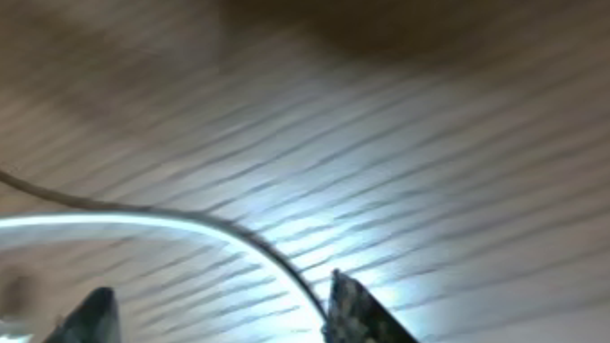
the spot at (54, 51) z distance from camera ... 14.2 centimetres
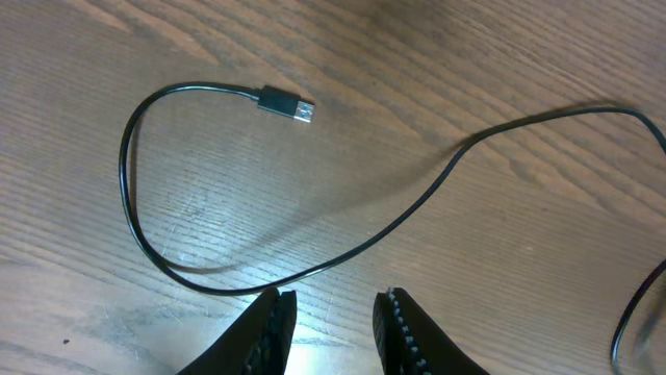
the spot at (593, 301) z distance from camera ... 31.2 centimetres
